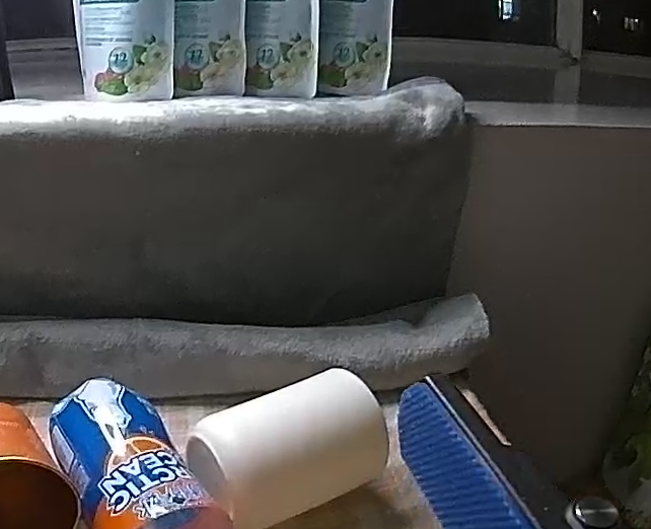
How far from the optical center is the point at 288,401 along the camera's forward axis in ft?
1.10

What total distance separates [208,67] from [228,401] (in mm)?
285

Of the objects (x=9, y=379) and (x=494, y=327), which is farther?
(x=494, y=327)

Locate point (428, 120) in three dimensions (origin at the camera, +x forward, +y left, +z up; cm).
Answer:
(46.3, -8.1, 10.6)

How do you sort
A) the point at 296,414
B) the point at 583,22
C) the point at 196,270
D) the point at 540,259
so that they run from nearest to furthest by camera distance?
1. the point at 296,414
2. the point at 196,270
3. the point at 540,259
4. the point at 583,22

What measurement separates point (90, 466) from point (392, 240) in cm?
28.6

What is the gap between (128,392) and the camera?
33.7 cm

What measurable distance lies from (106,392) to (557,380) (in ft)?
1.51

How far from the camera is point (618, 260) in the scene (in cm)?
57.0

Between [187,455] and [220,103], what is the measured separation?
0.25 meters

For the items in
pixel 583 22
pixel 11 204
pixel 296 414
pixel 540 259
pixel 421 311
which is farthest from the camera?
pixel 583 22

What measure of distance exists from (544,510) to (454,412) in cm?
2.7

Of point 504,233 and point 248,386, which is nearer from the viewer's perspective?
point 248,386

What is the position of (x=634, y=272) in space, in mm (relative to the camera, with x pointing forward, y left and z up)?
(583, -319, -15)

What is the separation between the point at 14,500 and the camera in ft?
0.97

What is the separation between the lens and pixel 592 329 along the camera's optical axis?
0.59 metres

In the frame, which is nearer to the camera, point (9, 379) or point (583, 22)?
point (9, 379)

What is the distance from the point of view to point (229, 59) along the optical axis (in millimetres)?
523

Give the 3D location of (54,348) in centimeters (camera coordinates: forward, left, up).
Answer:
(40.6, 18.6, -6.2)

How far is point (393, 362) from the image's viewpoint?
0.45 meters

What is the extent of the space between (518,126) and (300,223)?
197 mm

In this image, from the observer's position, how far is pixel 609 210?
54.4 cm

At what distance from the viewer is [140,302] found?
0.45 m
